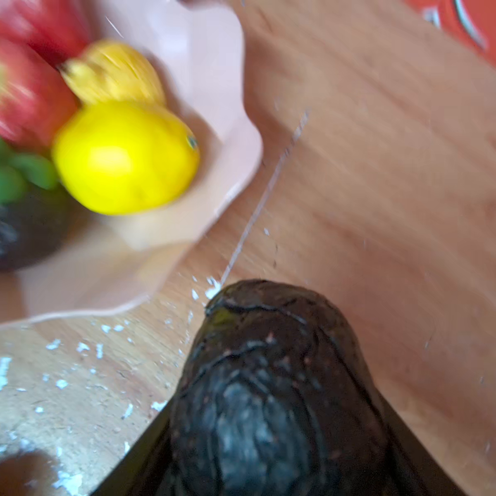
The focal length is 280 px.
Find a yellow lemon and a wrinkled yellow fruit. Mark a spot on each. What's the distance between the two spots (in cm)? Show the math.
Yellow lemon: at (124, 152), depth ≈ 15.2 cm
Wrinkled yellow fruit: at (113, 73), depth ≈ 17.2 cm
Gap in the image plane ≈ 5.5 cm
Depth gap = 17.2 - 15.2 = 2.0 cm
Distance = √(gap in the image plane² + depth gap²) = √(5.5² + 2.0²) = 5.9 cm
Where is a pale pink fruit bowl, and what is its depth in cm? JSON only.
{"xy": [110, 267], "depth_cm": 17.1}
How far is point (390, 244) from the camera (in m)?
0.242
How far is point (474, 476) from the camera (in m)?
0.207
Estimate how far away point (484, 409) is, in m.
0.220
